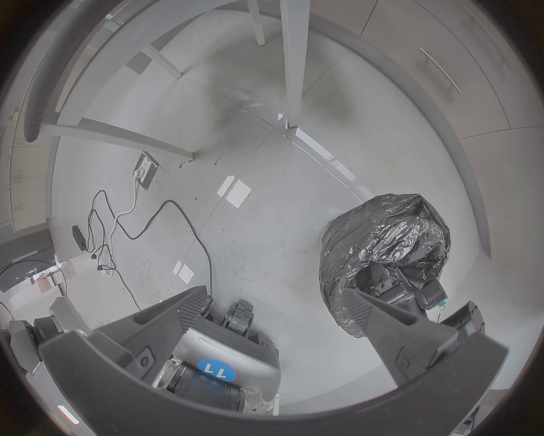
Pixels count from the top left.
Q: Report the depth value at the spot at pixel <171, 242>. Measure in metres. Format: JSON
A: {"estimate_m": 0.476}
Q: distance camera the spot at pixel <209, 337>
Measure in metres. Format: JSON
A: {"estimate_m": 0.277}
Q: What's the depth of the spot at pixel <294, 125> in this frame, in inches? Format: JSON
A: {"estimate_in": 14.4}
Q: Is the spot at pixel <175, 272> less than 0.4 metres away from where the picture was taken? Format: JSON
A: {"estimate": false}
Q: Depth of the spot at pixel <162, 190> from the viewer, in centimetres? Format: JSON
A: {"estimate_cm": 44.5}
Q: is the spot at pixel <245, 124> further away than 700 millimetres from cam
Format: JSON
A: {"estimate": false}
